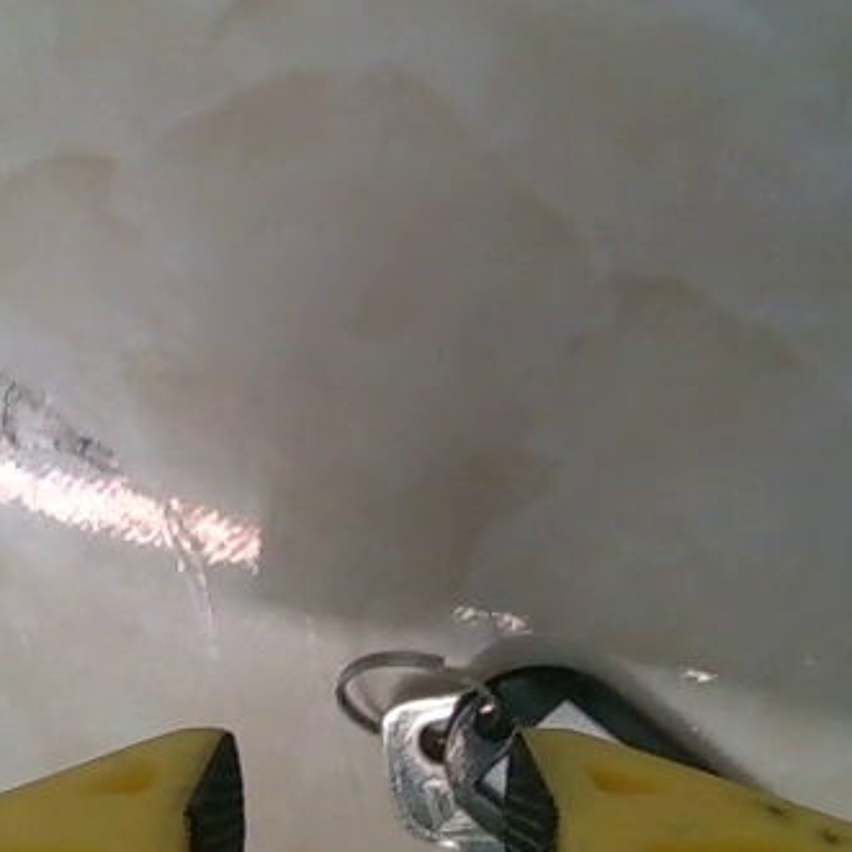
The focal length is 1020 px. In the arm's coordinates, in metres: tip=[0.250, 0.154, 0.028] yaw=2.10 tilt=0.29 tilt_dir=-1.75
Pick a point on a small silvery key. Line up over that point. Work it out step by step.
Small silvery key: pixel (433, 768)
Going straight down, the gripper lands at: (415, 665)
Gap right in the image ≈ 0.003 m
Gap up in the image ≈ -0.013 m
Image right, in the arm's axes = (cos(yaw), sin(yaw)) = (cos(2.10), sin(2.10)) = (-0.505, 0.863)
Image up, in the arm's axes = (-sin(yaw), cos(yaw)) = (-0.863, -0.505)
Move = gap right × image right + gap up × image up = 0.003 × (-0.505, 0.863) + (-0.013) × (-0.863, -0.505) = (0.010, 0.009) m
New position = tip + move = (0.250, 0.154) + (0.010, 0.009) = (0.260, 0.163) m
Distance to move = √(0.010² + 0.009²) = 0.013 m
Lined up to begin with (within 0.02 m)? 0.013 < 0.02, so yes
